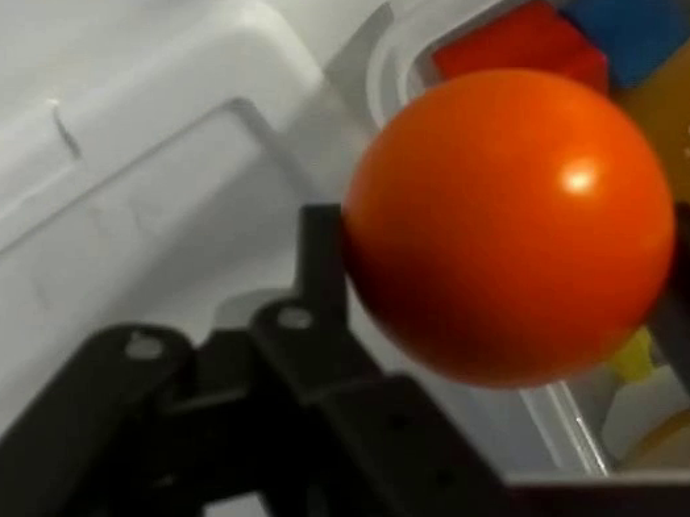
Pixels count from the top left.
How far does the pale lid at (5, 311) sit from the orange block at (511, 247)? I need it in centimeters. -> 22.2 cm
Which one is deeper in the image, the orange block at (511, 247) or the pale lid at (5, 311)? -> the pale lid
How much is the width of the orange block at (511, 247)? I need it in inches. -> 2.0 in
